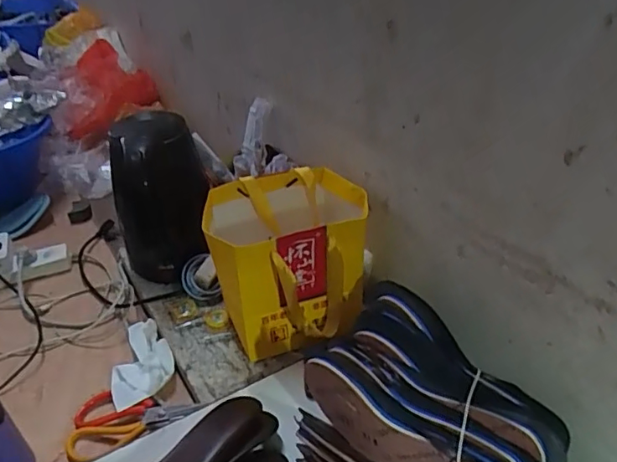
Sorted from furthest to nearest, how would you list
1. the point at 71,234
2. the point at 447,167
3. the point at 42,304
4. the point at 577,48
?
the point at 71,234
the point at 42,304
the point at 447,167
the point at 577,48

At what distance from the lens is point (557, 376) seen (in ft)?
1.74

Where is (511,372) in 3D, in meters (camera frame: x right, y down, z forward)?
(0.222, 0.154, 0.580)

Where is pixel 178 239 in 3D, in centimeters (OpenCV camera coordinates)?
(-19.7, 1.3, 80.2)

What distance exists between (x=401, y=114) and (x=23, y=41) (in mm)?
1390

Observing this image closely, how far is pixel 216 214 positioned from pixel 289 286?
0.16 meters

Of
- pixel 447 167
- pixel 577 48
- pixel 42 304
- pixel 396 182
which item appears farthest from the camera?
pixel 42 304

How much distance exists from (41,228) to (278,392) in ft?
2.24

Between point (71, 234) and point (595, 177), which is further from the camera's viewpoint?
point (71, 234)

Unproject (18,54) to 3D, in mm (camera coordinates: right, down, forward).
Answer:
(-702, -426, 1283)

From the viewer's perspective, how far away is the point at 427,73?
0.64 metres

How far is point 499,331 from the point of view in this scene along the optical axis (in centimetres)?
59.0

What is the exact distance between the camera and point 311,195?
77.0 centimetres

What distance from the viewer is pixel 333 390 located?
0.55 meters

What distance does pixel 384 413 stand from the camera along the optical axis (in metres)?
0.50

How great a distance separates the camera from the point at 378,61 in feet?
2.13

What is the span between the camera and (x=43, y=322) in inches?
33.21

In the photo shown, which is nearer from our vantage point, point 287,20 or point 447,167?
point 447,167

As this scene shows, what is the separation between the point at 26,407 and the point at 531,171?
0.69 metres

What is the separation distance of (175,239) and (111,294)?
0.590ft

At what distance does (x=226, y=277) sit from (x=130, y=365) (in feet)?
0.68

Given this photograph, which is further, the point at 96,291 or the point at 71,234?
the point at 71,234

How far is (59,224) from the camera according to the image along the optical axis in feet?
3.54
